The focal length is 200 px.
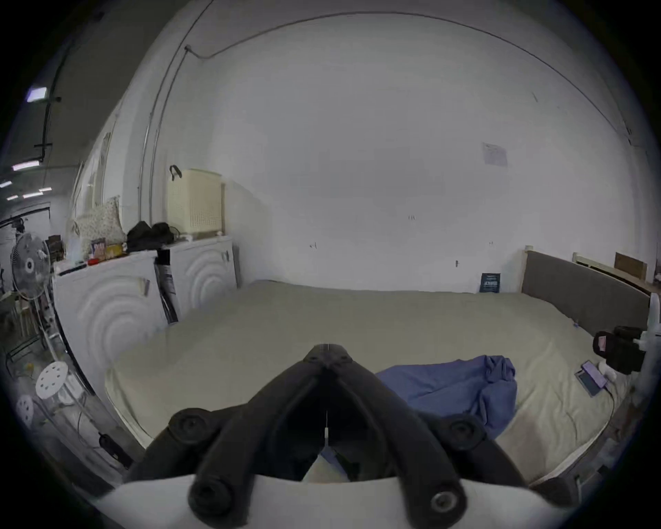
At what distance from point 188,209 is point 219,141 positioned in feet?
2.531

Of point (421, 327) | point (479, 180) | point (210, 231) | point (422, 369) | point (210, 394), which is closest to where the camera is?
point (210, 394)

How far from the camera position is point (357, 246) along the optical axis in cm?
124.0

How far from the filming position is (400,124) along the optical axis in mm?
1014

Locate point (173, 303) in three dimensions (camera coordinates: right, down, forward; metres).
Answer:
(-0.847, 0.206, 0.815)

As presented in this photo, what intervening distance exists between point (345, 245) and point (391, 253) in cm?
30.1

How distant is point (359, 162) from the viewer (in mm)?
1131

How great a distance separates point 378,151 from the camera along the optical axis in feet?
3.579

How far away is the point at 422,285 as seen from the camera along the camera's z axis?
1196 mm

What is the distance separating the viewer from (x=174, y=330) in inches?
24.81

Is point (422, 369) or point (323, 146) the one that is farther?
point (323, 146)

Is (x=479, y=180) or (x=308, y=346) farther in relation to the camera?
(x=479, y=180)

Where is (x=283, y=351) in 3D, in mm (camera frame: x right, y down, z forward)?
(-155, 283, 587)

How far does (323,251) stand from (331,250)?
5.7 centimetres

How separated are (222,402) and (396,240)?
46.49 inches

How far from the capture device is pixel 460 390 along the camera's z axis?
36.2 cm

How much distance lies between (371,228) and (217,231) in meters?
1.120

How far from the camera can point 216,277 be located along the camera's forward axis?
1128mm

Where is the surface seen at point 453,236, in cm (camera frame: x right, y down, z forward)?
(79.3, -18.7, 109.5)

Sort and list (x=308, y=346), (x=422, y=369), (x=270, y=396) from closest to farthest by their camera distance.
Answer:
(x=270, y=396) < (x=422, y=369) < (x=308, y=346)

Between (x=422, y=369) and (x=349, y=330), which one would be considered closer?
(x=422, y=369)

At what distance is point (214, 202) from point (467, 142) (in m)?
1.842

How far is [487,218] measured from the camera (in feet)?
3.322
